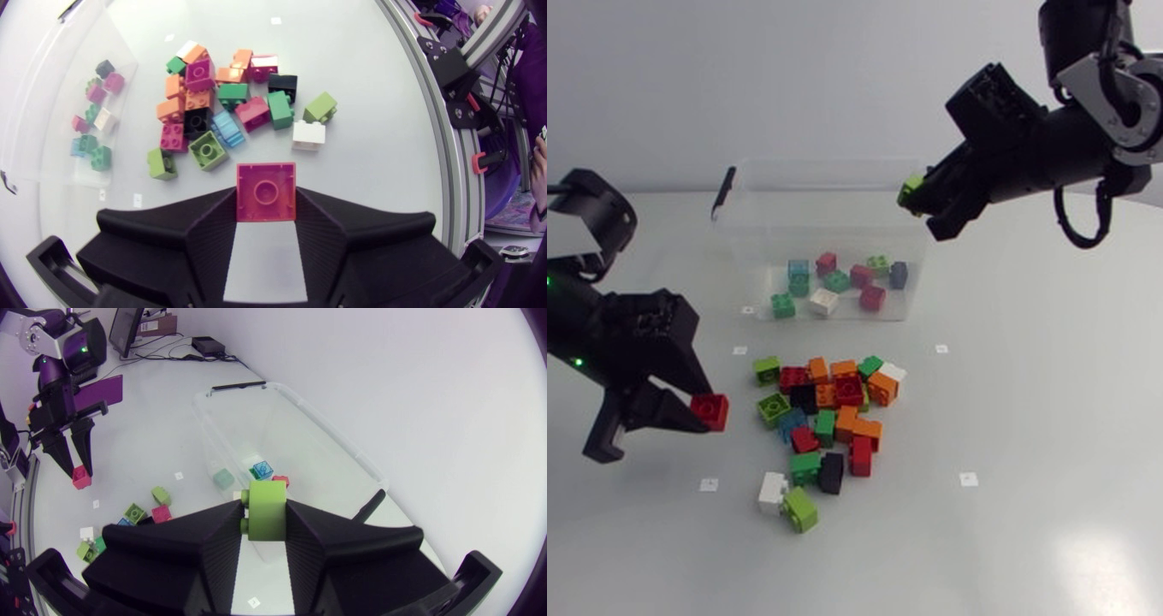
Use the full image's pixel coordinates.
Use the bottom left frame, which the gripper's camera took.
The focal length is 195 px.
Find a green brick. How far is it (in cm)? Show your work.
Position in the image: (266, 512)
Edge pixels: (263, 480), (263, 541)
Size in the image = 541 - 480 = 61 px
Physical size ≈ 3.1 cm
Depth = focal length * physical size / size in the image = 195 * 3.1 / 61 = 9.9 cm
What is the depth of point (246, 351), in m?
0.844
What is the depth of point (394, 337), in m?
0.355
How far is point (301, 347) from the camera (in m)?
0.606
